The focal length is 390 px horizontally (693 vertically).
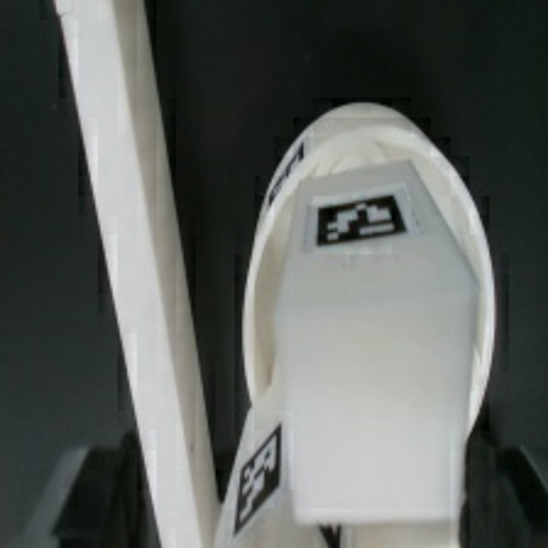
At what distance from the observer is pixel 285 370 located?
81mm

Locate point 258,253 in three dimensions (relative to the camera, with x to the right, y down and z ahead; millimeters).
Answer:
(-9, -4, 173)

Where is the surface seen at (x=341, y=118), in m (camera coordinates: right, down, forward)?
(0.028, -0.037, 0.168)

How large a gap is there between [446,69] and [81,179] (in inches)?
6.63

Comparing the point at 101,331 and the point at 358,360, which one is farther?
the point at 101,331

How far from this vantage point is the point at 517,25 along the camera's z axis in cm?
16.0

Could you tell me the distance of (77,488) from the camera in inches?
2.78

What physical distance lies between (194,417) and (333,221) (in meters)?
0.114

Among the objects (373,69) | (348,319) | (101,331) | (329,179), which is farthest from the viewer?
(101,331)

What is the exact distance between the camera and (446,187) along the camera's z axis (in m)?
0.156

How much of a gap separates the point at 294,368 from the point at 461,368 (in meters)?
0.033

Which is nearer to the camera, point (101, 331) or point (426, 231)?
point (426, 231)

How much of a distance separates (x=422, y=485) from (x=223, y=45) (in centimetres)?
12.9

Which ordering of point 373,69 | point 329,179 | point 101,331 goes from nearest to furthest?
point 329,179 → point 373,69 → point 101,331

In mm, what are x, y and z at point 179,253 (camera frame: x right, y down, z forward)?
(-47, -4, 186)

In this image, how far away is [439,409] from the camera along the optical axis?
0.080m

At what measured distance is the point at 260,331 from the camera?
0.183 meters

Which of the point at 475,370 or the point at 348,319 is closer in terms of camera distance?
the point at 348,319

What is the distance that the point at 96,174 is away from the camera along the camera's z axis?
0.153 meters

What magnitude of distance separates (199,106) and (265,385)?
79mm

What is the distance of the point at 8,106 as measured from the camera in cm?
18.0

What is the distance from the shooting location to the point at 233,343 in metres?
0.199

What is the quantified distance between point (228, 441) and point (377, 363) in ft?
0.484
